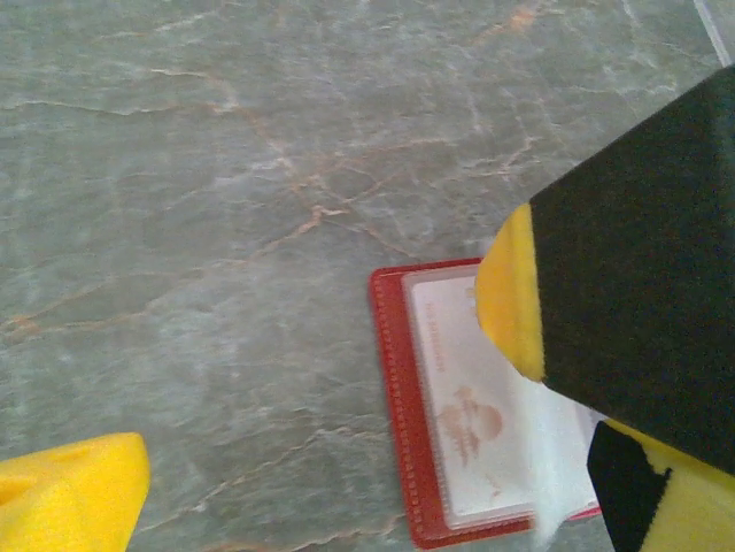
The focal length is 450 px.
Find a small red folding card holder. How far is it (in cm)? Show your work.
Location: (453, 399)
Endpoints: (391, 411), (515, 391)
Apparent size = sqrt((515 - 391)^2 + (411 - 391)^2) = 126 px
True size: about 4.8 cm
Depth = focal length * true size / apparent size = 450 * 4.8 / 126 = 17.1 cm
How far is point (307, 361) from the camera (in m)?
0.178
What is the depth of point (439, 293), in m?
0.186
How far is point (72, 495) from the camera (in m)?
0.072
